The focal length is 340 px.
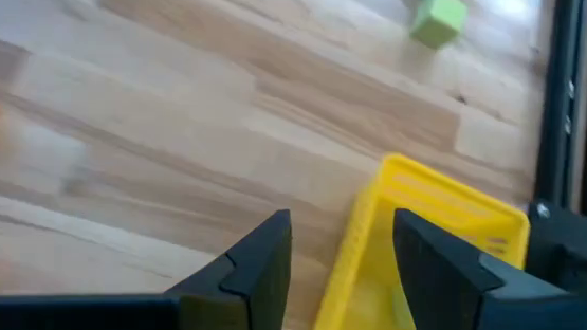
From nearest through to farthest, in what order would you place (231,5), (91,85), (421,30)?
(91,85) < (231,5) < (421,30)

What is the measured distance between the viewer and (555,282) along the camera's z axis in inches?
9.46

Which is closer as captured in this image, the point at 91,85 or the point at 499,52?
the point at 91,85

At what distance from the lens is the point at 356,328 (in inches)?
9.48

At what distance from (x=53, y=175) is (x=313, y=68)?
0.189 m

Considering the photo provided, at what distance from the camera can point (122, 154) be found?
0.227 m

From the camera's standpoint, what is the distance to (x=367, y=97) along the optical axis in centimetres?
27.5

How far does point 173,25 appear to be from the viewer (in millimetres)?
250

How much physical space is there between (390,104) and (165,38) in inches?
6.97

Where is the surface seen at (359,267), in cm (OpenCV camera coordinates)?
(4.8, 7.4, 24.7)

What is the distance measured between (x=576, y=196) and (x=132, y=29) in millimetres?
396

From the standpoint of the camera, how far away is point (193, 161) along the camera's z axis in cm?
23.7

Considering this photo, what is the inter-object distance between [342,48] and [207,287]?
0.252 m

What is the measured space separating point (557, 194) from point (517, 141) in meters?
0.056

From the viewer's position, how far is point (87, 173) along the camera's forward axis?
0.221 metres

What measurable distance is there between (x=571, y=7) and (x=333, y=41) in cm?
26.6

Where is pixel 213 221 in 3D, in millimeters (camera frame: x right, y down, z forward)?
(-53, 38, 235)

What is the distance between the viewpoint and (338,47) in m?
0.279

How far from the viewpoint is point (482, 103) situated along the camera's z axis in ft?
0.985

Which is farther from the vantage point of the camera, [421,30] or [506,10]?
[506,10]

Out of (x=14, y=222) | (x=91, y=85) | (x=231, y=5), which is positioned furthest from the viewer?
(x=231, y=5)

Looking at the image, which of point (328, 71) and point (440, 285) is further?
point (328, 71)

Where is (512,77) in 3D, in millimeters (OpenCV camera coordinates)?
(209, -83, 314)
